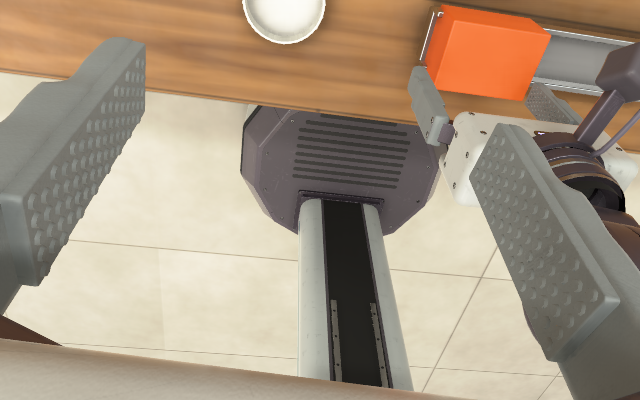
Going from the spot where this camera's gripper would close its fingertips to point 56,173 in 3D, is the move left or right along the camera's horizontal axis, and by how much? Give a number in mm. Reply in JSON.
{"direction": "left", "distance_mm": 48}

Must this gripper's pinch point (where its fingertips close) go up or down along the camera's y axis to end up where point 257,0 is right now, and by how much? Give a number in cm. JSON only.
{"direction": "up", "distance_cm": 16.5}

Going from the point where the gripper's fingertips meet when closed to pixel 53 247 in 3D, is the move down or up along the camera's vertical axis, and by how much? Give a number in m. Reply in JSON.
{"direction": "down", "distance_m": 0.034}

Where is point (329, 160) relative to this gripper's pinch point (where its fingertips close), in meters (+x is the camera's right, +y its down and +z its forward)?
(0.023, -0.072, 1.023)

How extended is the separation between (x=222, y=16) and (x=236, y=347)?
1.78 m

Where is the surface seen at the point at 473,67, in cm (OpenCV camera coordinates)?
(13.9, -12.0, 42.9)

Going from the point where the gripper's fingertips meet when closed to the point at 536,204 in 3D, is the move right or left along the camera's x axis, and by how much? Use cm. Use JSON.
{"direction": "right", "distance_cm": 5.3}

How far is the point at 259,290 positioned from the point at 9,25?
4.756ft

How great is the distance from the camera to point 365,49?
0.48 metres

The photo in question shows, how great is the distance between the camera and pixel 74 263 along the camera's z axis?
169.9cm

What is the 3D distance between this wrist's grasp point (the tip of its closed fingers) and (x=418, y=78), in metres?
0.27

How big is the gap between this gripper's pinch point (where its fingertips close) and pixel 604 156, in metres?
0.23

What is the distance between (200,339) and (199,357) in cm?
12.9

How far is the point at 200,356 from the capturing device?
205.7cm

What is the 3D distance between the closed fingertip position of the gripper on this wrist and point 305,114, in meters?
0.96

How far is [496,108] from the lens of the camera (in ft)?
1.74

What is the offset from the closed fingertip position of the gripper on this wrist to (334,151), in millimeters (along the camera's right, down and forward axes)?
(34, -93, 1006)

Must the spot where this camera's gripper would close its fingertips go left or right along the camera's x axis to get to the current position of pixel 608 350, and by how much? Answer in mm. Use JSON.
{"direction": "right", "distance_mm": 55}

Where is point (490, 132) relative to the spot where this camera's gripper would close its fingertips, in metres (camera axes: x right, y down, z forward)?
(0.106, -0.017, 0.153)

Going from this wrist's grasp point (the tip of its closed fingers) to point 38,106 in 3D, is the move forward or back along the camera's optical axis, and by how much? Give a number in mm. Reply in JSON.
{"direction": "back", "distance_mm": 50}
